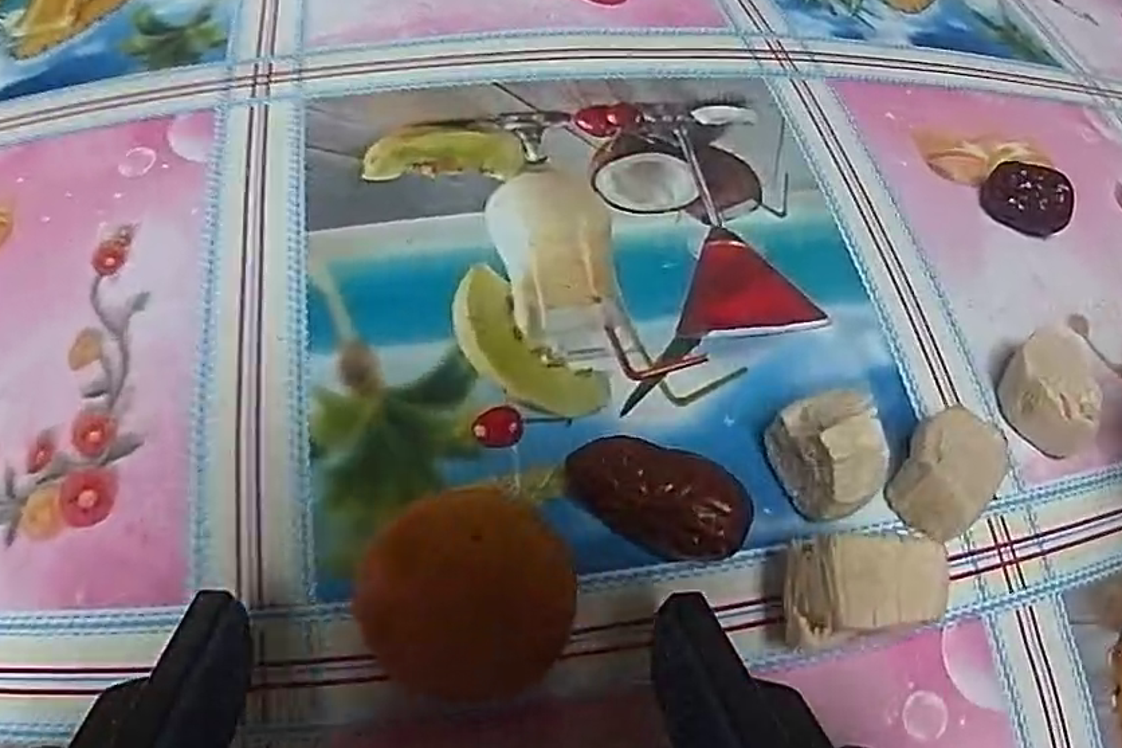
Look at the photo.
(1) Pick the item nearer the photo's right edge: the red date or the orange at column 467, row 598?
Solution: The red date
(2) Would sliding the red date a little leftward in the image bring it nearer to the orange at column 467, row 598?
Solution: Yes
